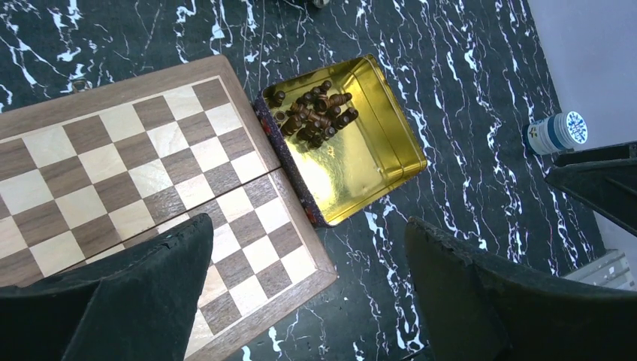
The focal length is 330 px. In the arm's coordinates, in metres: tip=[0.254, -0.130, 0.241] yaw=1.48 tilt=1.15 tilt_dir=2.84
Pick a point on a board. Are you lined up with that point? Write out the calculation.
Board: at (136, 157)
Spot straight below the gripper: (226, 241)
Offset right in the picture ≈ -0.090 m
Offset up in the picture ≈ 0.076 m
Picture right, in the arm's axes = (cos(yaw), sin(yaw)) = (cos(1.48), sin(1.48)) = (0.091, 0.996)
Picture up, in the arm's axes = (-sin(yaw), cos(yaw)) = (-0.996, 0.091)
Move = offset right × picture right + offset up × picture up = -0.090 × (0.091, 0.996) + 0.076 × (-0.996, 0.091) = (-0.084, -0.083) m
Target = tip + move = (0.254, -0.130) + (-0.084, -0.083) = (0.170, -0.213) m
Distance to move = √((-0.084)² + (-0.083)²) = 0.118 m
Lined up (within 0.02 m)? 0.118 ≥ 0.02, so no
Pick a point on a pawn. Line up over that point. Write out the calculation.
Pawn: at (293, 124)
Spot straight below the gripper: (226, 241)
Offset right in the picture ≈ 0.064 m
Offset up in the picture ≈ 0.131 m
Picture right, in the arm's axes = (cos(yaw), sin(yaw)) = (cos(1.48), sin(1.48)) = (0.091, 0.996)
Picture up, in the arm's axes = (-sin(yaw), cos(yaw)) = (-0.996, 0.091)
Move = offset right × picture right + offset up × picture up = 0.064 × (0.091, 0.996) + 0.131 × (-0.996, 0.091) = (-0.125, 0.076) m
Target = tip + move = (0.254, -0.130) + (-0.125, 0.076) = (0.129, -0.054) m
Distance to move = √((-0.125)² + 0.076²) = 0.146 m
Lined up to begin with (within 0.02 m)? 0.146 ≥ 0.02, so no
